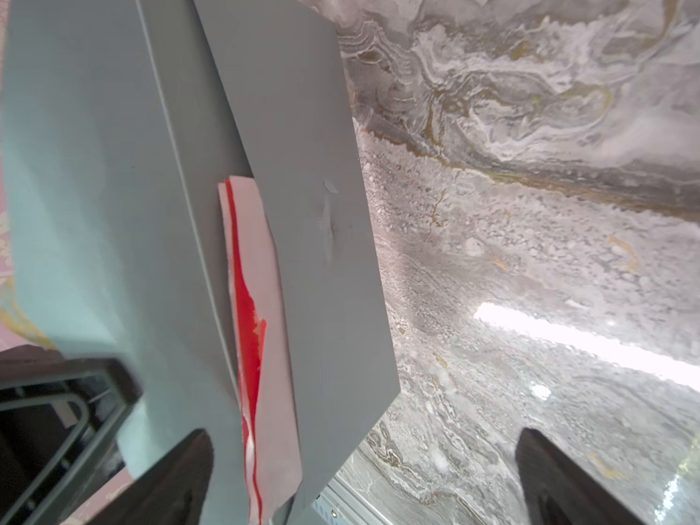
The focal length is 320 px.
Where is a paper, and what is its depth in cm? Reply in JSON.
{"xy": [274, 415], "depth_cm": 11.7}
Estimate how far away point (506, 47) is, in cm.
13.3
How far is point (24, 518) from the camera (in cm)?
10.0
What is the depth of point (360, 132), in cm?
19.7
